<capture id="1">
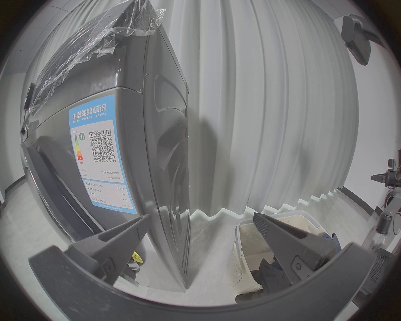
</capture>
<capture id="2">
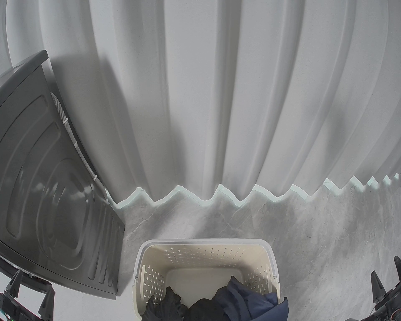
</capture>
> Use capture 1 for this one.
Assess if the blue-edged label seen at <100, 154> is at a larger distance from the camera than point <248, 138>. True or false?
False
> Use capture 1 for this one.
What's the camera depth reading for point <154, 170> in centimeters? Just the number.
12
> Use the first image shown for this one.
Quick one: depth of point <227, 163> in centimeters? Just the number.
70
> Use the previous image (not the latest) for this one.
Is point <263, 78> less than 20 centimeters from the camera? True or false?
False
